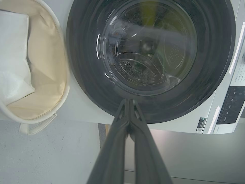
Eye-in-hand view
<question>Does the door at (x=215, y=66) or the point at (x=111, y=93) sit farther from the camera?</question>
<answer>The point at (x=111, y=93), I'd say.</answer>
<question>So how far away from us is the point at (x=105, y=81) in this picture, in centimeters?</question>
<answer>Its depth is about 43 cm.</answer>
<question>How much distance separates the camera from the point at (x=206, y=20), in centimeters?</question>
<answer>Roughly 30 cm.</answer>
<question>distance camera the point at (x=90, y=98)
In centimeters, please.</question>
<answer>Its depth is about 43 cm.</answer>
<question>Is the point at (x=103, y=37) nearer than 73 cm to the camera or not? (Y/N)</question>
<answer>Y</answer>
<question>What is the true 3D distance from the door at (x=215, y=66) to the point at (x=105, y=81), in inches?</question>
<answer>13 in or so.</answer>
